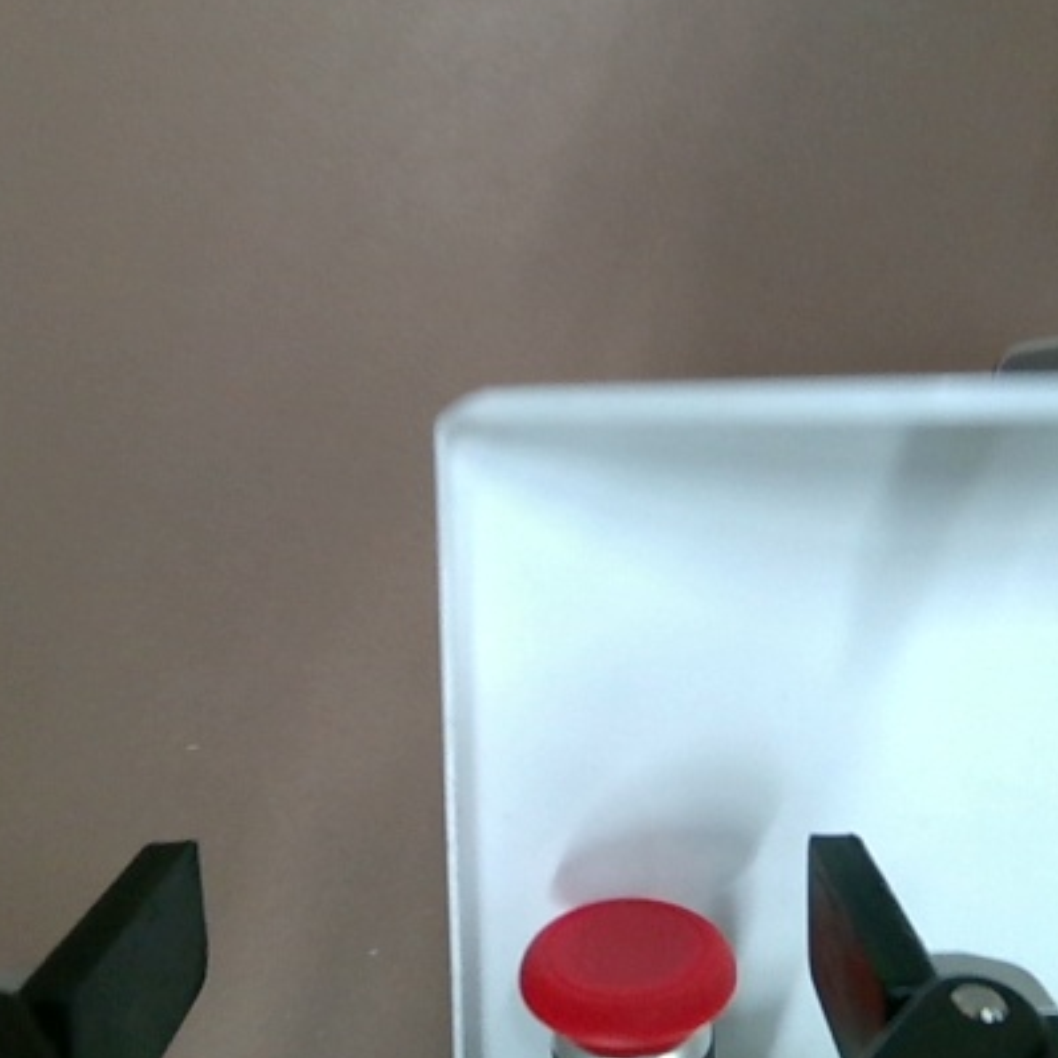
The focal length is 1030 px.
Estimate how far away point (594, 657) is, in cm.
19.3
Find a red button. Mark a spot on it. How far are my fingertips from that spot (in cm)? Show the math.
Where the fingertips would meet: at (504, 857), depth ≈ 16.4 cm
Red button: at (623, 976), depth ≈ 17.6 cm
Forward = object depth - fingertip depth = 17.6 - 16.4 = 1.2 cm
Right of the fingertips ≈ 2.0 cm
Down from the fingertips ≈ 2.5 cm
Distance = √(forward² + right² + down²) = √(1.2² + 2.0² + 2.5²) = 3.4 cm
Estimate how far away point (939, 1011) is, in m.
0.10
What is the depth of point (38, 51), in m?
0.32
